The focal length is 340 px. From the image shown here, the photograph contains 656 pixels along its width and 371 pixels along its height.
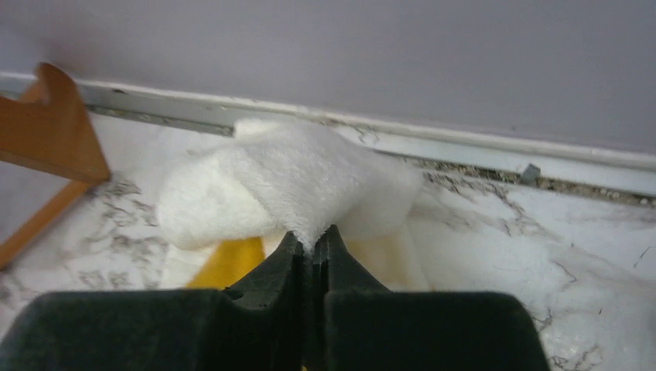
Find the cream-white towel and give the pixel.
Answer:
(298,174)

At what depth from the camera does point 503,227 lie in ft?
0.702

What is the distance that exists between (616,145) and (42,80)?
0.530 meters

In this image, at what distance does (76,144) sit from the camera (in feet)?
1.111

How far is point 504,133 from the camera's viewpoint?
22.6 centimetres

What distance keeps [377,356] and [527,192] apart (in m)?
0.222

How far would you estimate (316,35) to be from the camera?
18.5cm

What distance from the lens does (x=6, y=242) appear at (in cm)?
34.3

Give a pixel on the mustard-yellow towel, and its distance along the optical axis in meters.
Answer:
(229, 263), 0.215 meters

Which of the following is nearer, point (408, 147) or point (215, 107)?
point (408, 147)

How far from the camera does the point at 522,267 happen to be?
0.205m

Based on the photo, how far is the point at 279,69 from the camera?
23.7cm

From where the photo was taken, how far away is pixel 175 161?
0.323m

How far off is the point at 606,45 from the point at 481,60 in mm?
48

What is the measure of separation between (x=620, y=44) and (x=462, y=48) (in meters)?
0.060

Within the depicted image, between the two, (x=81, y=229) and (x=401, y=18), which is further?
(x=81, y=229)

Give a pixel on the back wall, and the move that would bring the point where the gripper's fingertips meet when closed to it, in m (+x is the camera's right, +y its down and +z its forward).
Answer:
[387,54], offset (0.038, -0.091, 0.033)

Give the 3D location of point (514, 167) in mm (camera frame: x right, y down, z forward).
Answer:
(122, -14, 222)

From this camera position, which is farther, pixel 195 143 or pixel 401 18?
pixel 195 143

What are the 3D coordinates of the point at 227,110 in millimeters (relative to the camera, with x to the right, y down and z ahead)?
(-99, -74, 319)
